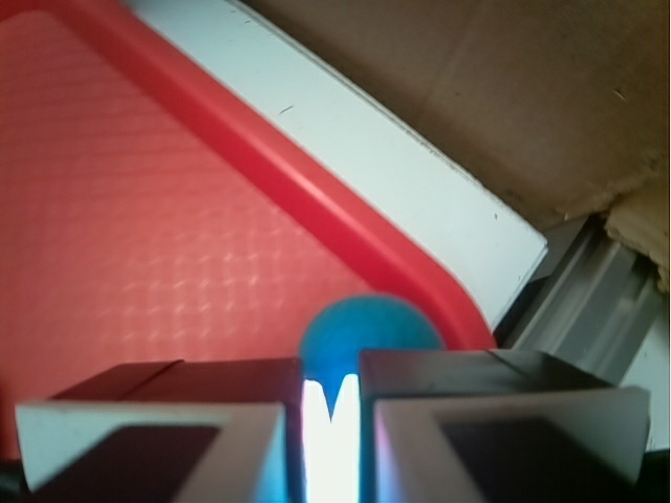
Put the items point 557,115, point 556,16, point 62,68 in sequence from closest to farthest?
1. point 556,16
2. point 557,115
3. point 62,68

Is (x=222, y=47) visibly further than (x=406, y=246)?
Yes

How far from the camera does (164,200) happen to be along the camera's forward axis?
0.392ft

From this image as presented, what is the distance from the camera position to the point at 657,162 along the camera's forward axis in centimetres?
9.2

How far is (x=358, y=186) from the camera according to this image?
0.132 metres

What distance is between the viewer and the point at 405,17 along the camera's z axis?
0.110m

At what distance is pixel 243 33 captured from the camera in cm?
14.4

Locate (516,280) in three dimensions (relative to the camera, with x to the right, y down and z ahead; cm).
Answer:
(7.5, 0.9, 12.9)

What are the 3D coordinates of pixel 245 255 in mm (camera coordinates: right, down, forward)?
(-25, 0, 117)

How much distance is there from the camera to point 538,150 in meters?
0.118

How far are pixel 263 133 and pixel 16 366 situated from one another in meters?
0.111

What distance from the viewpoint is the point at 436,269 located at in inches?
4.06

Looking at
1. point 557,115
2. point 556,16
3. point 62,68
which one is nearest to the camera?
point 556,16

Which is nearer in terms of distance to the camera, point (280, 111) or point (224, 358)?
point (224, 358)

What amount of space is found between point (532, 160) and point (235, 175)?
0.108 m

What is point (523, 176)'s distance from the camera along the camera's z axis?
0.431ft

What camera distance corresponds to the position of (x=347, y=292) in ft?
0.384

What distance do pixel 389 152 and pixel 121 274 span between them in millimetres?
108

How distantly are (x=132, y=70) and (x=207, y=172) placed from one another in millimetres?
50

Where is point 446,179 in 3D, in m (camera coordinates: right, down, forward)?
(0.051, -0.031, 0.136)

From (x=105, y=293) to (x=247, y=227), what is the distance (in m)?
0.052

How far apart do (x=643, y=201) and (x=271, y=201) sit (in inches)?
5.20

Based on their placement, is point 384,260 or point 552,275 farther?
point 552,275
